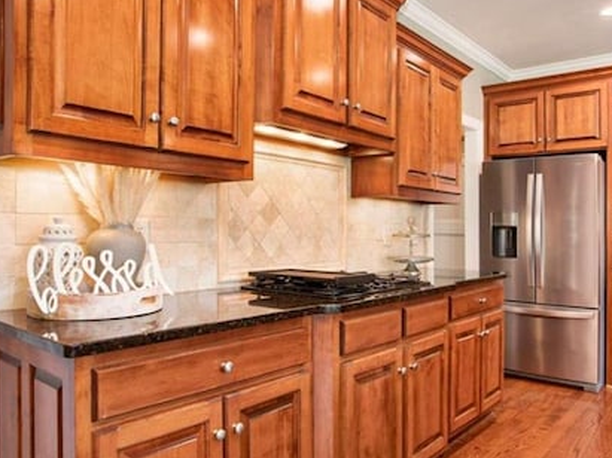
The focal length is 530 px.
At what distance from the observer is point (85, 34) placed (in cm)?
157

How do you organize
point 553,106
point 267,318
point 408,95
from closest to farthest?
point 267,318
point 408,95
point 553,106

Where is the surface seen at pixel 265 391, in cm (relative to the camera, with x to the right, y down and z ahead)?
(-13, 52, 171)

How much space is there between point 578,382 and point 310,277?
2.80 meters

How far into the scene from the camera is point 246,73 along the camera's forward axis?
6.62ft

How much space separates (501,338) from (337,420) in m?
1.65

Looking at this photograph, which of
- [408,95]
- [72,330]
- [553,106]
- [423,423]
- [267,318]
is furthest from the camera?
[553,106]

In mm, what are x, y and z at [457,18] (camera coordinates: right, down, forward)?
(1085, -1500, 3719)

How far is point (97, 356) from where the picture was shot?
1299mm

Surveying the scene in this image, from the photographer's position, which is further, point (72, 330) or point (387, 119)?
point (387, 119)

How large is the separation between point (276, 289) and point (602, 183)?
2.92m

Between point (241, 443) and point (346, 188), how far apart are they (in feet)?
5.76

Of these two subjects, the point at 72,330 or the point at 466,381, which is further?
the point at 466,381

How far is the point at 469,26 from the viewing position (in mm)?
3848

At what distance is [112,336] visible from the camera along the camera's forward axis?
133 centimetres

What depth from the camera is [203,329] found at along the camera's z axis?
1.49m

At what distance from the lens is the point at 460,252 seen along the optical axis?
441 cm

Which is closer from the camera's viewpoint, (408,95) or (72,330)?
(72,330)

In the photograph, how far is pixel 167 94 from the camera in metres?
1.76

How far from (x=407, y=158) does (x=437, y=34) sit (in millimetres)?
1426

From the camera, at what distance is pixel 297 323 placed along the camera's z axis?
184cm

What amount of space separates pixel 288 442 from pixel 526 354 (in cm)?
292

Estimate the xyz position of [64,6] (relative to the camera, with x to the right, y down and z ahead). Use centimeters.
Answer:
(-67, -62, 153)
